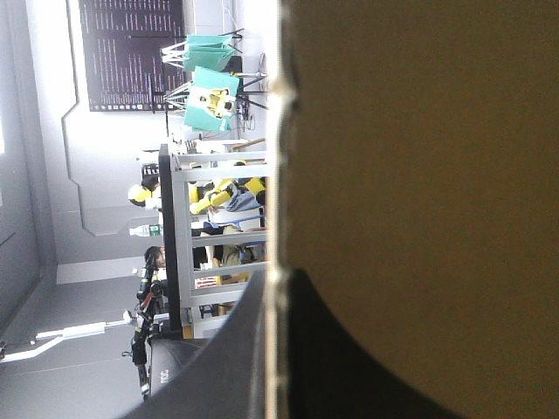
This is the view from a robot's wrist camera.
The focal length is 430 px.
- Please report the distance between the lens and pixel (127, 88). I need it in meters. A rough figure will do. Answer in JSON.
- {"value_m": 5.5}
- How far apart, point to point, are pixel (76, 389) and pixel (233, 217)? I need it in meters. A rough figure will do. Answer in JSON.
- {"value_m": 2.0}
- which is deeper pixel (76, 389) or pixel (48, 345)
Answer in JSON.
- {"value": "pixel (76, 389)"}
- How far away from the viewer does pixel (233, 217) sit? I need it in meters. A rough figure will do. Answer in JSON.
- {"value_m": 3.6}
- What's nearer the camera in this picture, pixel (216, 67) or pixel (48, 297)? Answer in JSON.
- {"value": "pixel (216, 67)"}
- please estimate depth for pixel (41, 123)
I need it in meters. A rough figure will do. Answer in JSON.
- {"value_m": 5.4}
